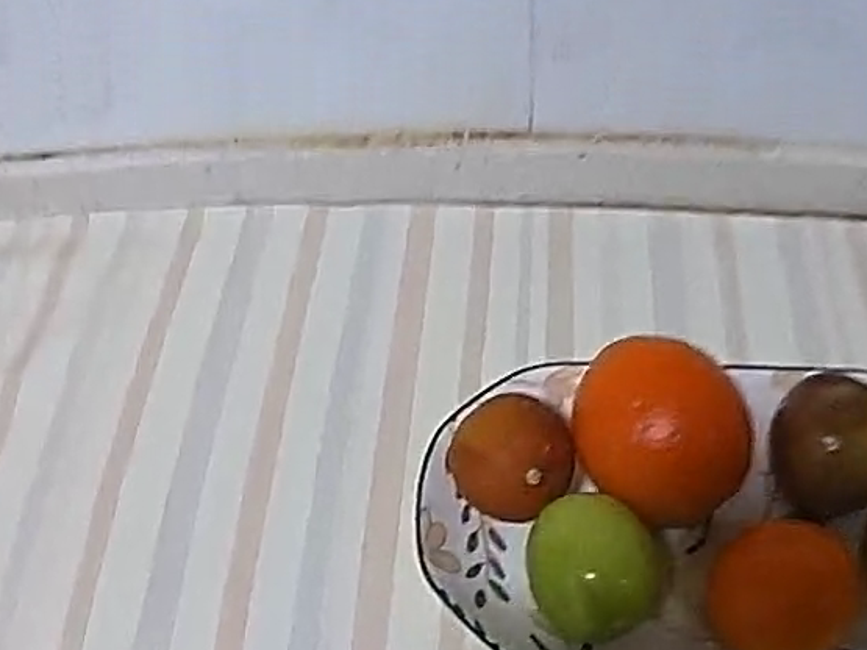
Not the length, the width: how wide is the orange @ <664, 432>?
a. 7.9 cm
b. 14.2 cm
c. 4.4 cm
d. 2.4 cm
a.
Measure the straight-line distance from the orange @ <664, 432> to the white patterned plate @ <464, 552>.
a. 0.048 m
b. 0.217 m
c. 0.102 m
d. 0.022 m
c.
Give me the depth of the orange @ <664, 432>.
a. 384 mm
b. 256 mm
a.
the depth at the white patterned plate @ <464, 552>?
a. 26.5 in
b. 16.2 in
b.
